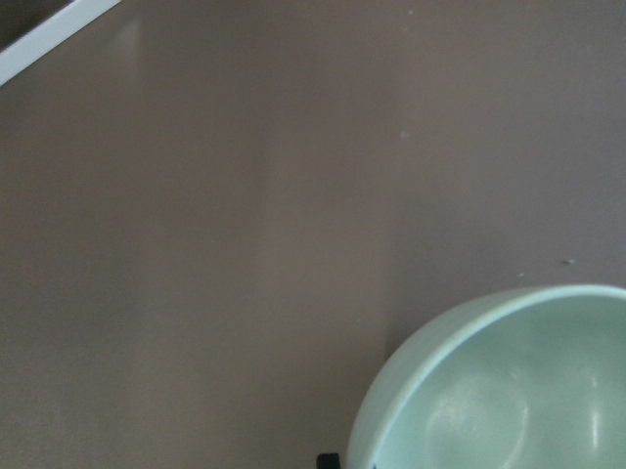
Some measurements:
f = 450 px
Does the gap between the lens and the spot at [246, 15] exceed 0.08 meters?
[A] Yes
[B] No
[A]
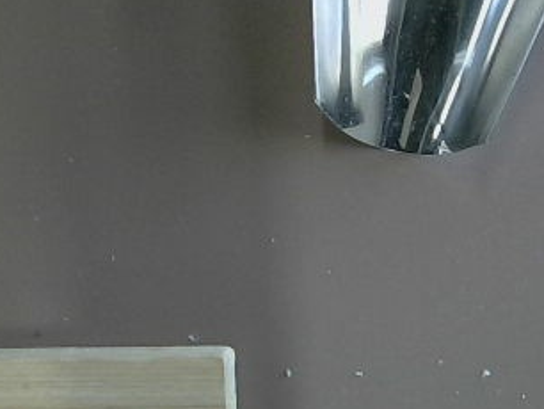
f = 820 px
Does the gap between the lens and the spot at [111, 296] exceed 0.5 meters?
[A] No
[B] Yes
[A]
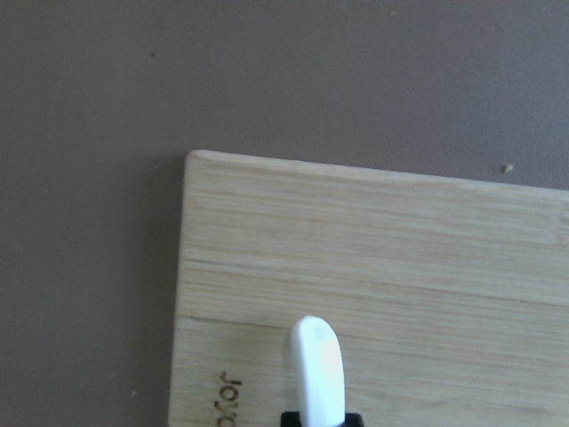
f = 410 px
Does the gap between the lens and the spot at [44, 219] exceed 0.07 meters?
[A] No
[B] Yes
[B]
